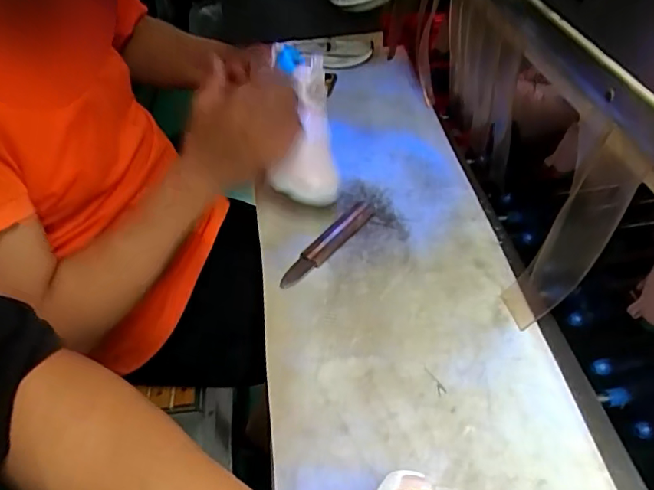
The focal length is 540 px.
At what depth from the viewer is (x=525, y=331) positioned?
0.542 m

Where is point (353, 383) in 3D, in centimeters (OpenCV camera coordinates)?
(2.5, 13.2, 50.9)

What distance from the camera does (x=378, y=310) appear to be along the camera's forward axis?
1.884ft

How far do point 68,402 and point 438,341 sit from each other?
340 millimetres

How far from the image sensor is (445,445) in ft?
1.493

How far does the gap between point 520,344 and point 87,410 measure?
0.393 meters

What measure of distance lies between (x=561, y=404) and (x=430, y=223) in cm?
26.7

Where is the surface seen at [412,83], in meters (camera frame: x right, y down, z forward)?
(0.154, -0.289, 0.958)

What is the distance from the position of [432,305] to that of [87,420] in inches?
14.11

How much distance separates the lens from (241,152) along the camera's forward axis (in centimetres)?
64.0

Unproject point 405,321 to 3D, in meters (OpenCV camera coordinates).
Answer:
(0.083, 0.081, 0.561)

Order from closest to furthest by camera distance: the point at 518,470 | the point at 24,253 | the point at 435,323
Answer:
the point at 518,470
the point at 24,253
the point at 435,323

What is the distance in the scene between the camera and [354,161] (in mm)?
793

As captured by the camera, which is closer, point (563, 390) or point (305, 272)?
point (563, 390)

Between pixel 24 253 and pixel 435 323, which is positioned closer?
pixel 24 253

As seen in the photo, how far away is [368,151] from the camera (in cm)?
81.2

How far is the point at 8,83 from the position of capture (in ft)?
1.791

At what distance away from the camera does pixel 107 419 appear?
339mm

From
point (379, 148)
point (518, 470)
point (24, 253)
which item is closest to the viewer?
point (518, 470)

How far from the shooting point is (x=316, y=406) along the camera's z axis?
494 mm

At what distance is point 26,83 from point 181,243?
0.223 m

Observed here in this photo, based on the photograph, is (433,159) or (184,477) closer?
(184,477)

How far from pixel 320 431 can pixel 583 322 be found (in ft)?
1.095
